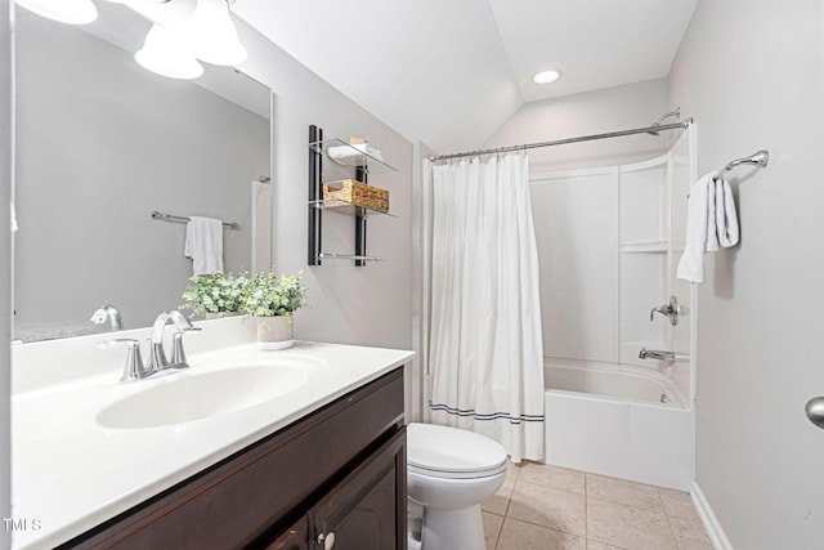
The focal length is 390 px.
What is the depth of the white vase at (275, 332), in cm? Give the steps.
Edges: (255, 332), (293, 332)
Real size ≈ 11.9 cm
Apparent size = 293 − 255 = 38 px
Depth = focal length × real size ÷ apparent size = 390 × 11.9 ÷ 38 = 122.1 cm
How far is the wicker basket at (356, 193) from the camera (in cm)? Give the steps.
Edges: (322, 191), (389, 198)
Real size ≈ 27.4 cm
Apparent size = √((389 − 322)² + (198 − 191)²) = 67 px
Depth = focal length × real size ÷ apparent size = 390 × 27.4 ÷ 67 = 159.5 cm
